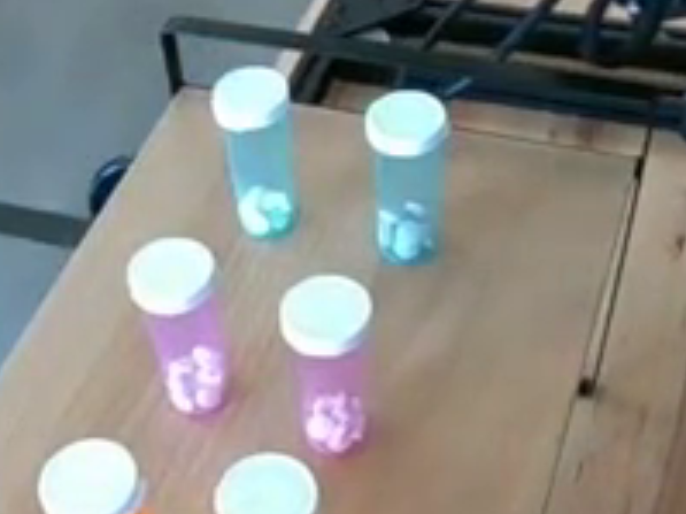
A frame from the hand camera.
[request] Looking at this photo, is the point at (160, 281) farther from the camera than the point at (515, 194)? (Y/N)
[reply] N.
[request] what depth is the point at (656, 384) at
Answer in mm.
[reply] Roughly 551 millimetres.
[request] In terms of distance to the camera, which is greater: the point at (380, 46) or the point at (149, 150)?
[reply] The point at (380, 46) is the more distant one.
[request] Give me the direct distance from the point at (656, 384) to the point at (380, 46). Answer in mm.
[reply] Best guess: 285 millimetres.
